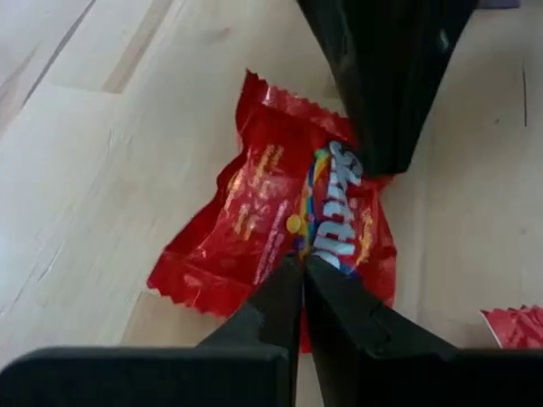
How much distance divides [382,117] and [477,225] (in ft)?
0.163

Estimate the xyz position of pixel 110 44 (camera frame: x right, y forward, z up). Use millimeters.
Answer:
(-79, 179, 78)

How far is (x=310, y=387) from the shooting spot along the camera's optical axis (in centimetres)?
10.5

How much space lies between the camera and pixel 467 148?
0.137 m

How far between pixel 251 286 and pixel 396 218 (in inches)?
2.17

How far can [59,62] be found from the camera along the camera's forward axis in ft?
0.577

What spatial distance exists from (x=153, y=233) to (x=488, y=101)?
0.140 metres

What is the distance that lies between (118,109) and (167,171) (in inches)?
1.68

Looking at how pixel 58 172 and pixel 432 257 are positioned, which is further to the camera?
pixel 58 172

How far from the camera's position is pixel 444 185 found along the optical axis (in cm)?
13.1

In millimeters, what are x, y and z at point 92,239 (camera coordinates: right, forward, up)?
(-65, 131, -13)

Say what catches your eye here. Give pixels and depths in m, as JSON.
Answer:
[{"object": "red candy packet", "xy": [283, 215], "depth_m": 0.114}]

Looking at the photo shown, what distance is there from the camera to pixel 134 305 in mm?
119

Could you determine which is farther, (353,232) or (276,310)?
(353,232)

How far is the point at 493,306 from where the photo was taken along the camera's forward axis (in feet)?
0.362

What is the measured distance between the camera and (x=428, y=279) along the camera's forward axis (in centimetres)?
11.6

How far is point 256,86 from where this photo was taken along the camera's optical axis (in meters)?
0.127
